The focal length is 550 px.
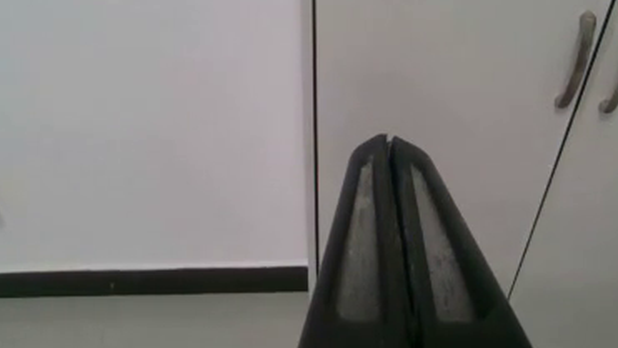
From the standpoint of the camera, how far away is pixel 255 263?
1.05 meters

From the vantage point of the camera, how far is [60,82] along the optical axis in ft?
2.63

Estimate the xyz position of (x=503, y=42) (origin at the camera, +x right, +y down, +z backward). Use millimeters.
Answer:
(166, -112, -456)

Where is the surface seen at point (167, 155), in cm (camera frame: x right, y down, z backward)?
(-22.5, -2.9, -88.7)

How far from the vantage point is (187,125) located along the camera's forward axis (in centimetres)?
85.0

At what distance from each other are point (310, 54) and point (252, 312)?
2.345 feet

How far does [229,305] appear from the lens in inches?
42.03

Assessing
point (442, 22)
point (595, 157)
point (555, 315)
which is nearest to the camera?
point (442, 22)

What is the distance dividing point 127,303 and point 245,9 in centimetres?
64.3

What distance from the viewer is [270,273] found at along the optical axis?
105.5 cm

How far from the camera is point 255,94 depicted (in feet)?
2.66

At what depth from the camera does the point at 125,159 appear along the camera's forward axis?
0.89 meters

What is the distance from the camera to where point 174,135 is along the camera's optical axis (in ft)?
2.83

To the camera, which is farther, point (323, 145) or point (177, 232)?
point (177, 232)

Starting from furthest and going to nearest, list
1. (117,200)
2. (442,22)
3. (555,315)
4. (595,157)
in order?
1. (117,200)
2. (555,315)
3. (595,157)
4. (442,22)

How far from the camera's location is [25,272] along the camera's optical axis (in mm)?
1063

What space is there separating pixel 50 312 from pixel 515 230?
0.89 metres

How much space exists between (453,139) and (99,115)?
55.6cm

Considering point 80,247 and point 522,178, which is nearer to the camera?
point 522,178

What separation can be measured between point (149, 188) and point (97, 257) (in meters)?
0.21

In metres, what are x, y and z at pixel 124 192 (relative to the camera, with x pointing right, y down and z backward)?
(-0.310, 0.031, -0.938)

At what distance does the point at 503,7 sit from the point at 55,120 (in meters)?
0.68

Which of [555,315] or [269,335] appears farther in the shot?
[269,335]
